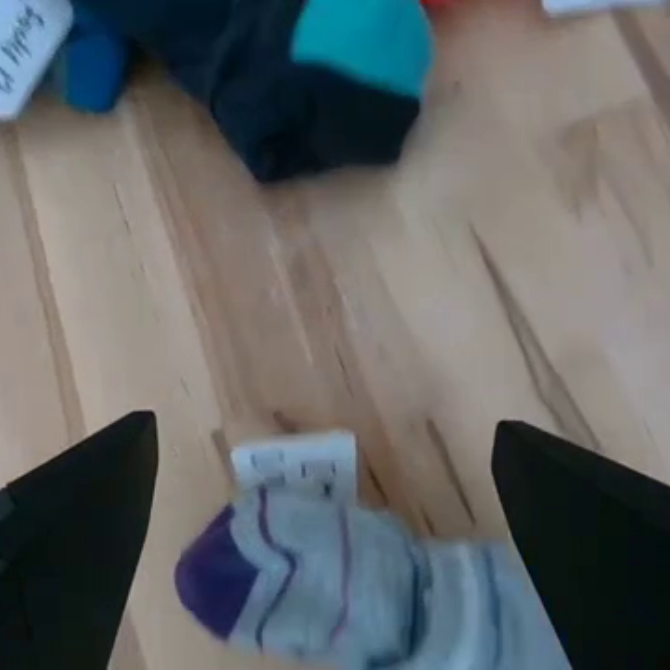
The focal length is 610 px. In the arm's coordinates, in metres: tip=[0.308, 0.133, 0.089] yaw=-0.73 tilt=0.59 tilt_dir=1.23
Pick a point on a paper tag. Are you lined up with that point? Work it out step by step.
Paper tag: at (296, 462)
Going straight down, the gripper lands at: (376, 446)
Error right in the image ≈ -0.020 m
Error up in the image ≈ -0.005 m
Image right, in the arm's axes = (cos(yaw), sin(yaw)) = (cos(-0.73), sin(-0.73)) = (0.745, -0.667)
Image up, in the arm's axes = (-sin(yaw), cos(yaw)) = (0.667, 0.745)
Move = error right × image right + error up × image up = -0.020 × (0.745, -0.667) + (-0.005) × (0.667, 0.745) = (-0.018, 0.010) m
Target = tip + move = (0.308, 0.133) + (-0.018, 0.010) = (0.290, 0.143) m
Distance to move = √((-0.018)² + 0.010²) = 0.021 m
Lined up (within 0.02 m)? 0.021 ≥ 0.02, so no
